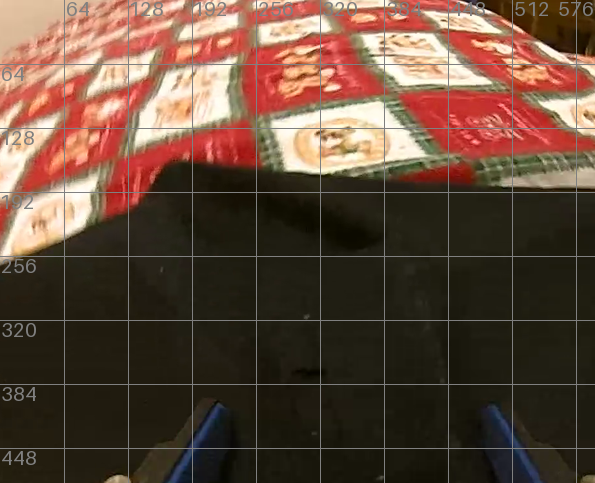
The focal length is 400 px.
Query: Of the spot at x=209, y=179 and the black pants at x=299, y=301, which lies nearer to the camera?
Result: The black pants at x=299, y=301.
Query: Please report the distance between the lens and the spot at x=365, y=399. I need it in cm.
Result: 10.5 cm.
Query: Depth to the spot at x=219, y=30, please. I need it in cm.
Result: 42.9 cm.
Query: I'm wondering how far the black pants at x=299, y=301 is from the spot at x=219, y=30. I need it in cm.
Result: 42.0 cm.
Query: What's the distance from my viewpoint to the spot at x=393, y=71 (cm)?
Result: 28.3 cm.
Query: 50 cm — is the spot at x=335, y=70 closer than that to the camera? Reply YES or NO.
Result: YES.
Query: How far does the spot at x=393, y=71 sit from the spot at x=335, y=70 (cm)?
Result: 4.5 cm.
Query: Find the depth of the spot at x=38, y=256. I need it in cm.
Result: 16.4 cm.
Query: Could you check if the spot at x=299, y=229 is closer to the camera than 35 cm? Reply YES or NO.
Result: YES.
